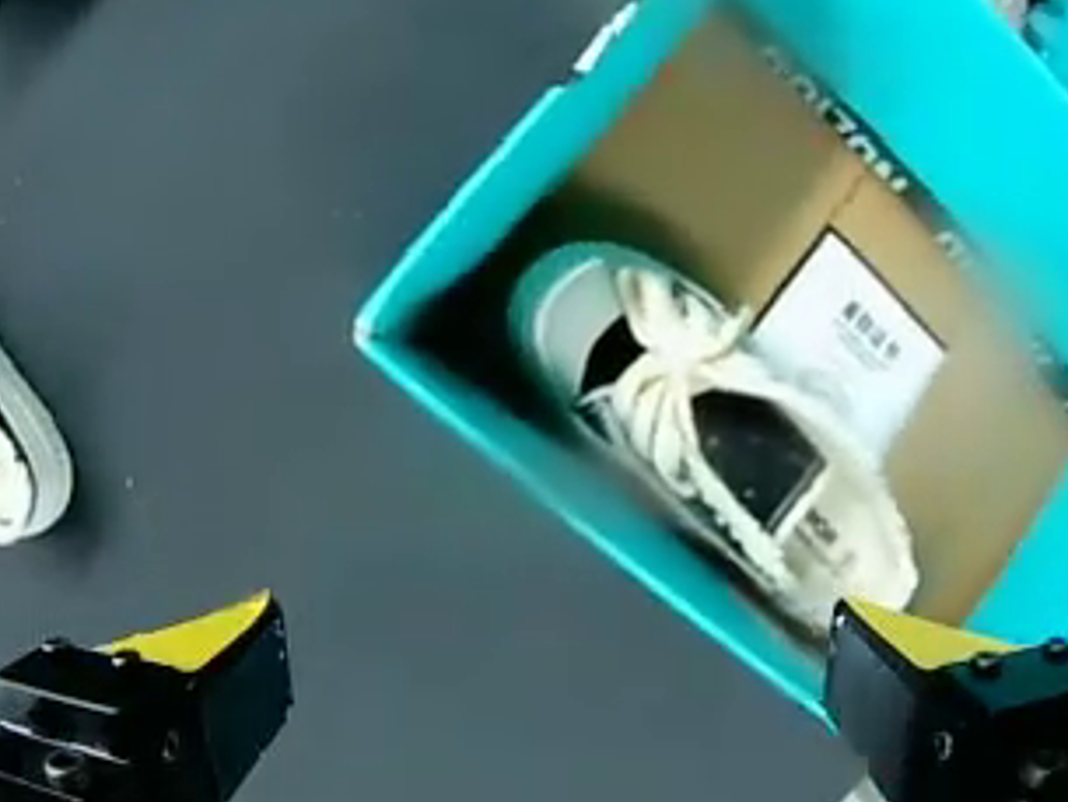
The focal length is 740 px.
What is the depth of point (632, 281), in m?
0.332
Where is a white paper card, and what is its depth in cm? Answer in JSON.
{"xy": [835, 327], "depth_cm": 41.5}
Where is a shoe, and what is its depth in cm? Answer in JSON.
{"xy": [635, 348], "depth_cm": 33.7}
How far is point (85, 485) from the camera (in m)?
0.357
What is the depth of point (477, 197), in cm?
24.6
